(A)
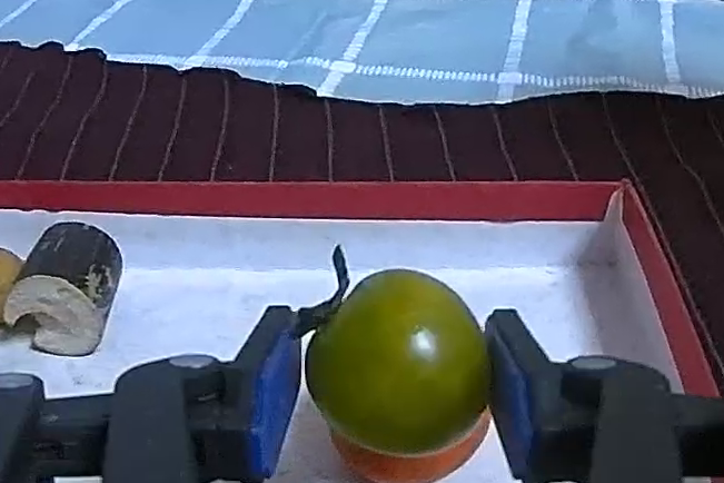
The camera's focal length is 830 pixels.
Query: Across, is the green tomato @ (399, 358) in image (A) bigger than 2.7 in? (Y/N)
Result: N
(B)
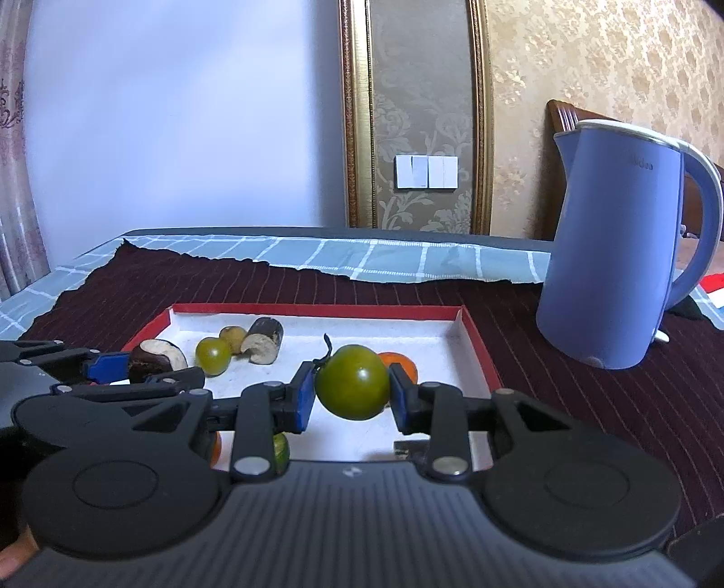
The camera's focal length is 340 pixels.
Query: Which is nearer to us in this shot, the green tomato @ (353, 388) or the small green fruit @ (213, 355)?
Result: The closer one is the green tomato.
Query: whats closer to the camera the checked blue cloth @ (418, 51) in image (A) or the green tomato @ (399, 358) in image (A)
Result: The green tomato is nearer.
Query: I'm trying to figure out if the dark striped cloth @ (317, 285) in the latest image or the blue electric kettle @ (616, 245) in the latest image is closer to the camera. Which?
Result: The blue electric kettle is closest.
